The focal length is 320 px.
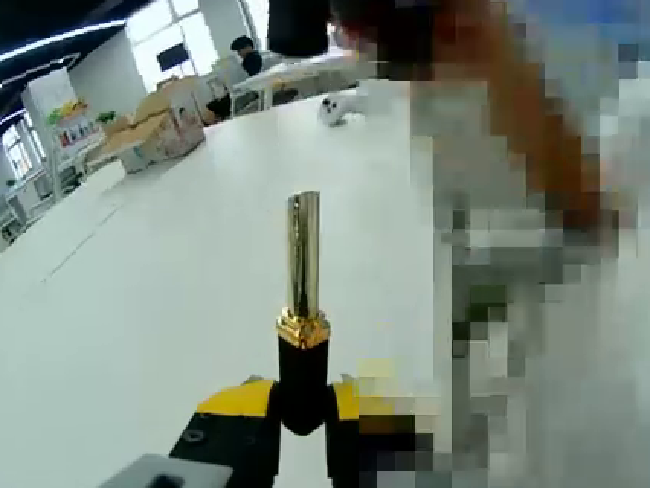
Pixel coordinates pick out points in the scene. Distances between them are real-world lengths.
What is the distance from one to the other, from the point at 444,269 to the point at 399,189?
13.6 cm

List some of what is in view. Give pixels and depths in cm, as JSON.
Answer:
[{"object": "white table", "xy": [96, 316], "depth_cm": 28.8}, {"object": "lipstick", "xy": [302, 258], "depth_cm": 9.0}, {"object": "black cap", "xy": [298, 3], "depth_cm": 7.7}]

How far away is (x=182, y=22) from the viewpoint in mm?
4058

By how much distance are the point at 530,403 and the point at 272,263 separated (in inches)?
9.46

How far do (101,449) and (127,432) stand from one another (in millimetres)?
29

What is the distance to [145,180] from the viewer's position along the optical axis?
66.9cm

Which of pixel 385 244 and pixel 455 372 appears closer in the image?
pixel 455 372

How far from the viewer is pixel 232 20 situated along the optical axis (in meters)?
4.019

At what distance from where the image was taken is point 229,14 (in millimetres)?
3955

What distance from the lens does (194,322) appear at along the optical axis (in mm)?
254

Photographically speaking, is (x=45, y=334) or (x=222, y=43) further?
(x=222, y=43)

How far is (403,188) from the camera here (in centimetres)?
34.5

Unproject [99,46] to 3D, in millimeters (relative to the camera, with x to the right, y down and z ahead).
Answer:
(-4245, -3762, 4157)

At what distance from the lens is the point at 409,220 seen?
0.970 ft

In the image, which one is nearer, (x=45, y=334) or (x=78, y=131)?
(x=45, y=334)

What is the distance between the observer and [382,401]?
0.091 m

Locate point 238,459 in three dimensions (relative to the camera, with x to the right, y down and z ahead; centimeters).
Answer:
(-1.9, 5.1, 6.1)

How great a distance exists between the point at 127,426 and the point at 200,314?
117 millimetres
